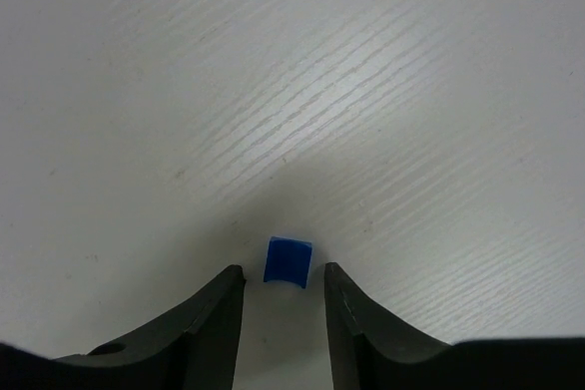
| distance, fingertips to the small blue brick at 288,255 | 0.7 cm. |
